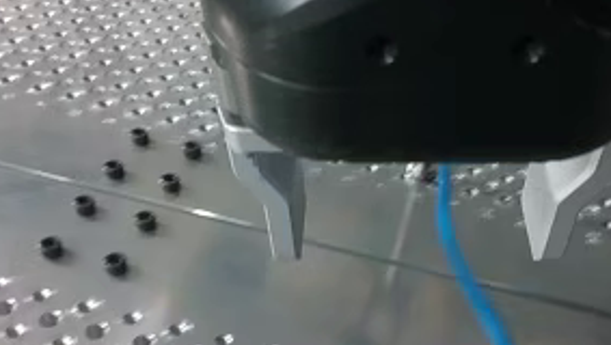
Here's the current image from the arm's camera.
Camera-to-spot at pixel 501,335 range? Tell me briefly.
I'd estimate 29.4 centimetres.

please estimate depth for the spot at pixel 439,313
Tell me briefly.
Its depth is about 30.1 centimetres.

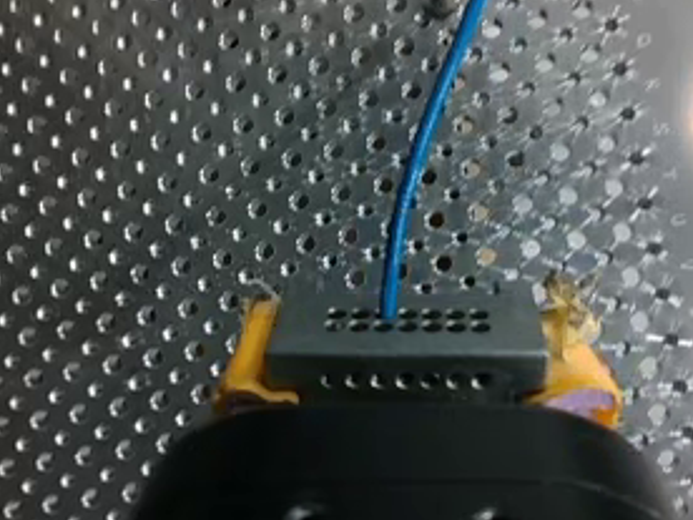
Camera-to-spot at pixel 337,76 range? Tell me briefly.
I'd estimate 35.0 centimetres.

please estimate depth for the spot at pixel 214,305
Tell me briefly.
Its depth is about 35.3 centimetres.

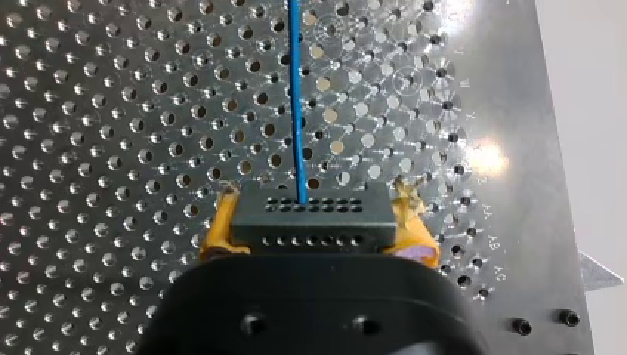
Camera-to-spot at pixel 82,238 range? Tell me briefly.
I'd estimate 29.0 centimetres.

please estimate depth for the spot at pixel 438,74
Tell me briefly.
Its depth is about 27.3 centimetres.

